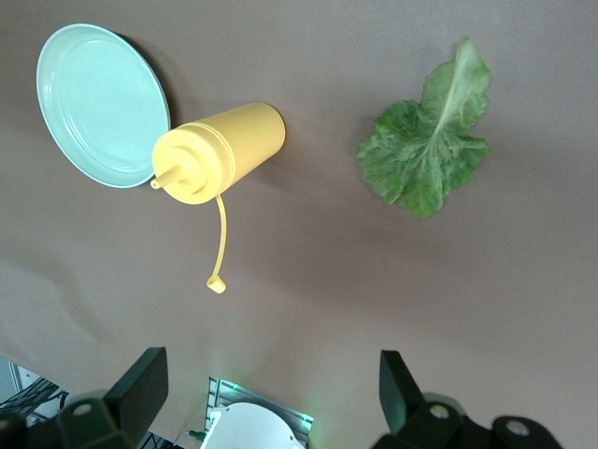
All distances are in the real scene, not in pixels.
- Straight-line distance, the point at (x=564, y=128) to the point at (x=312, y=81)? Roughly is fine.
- 0.25 m.
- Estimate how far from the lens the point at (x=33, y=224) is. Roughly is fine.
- 0.62 m.
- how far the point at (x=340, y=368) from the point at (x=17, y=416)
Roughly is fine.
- 0.49 m.
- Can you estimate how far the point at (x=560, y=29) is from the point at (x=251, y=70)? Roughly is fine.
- 0.29 m.
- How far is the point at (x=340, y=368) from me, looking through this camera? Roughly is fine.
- 0.55 m.
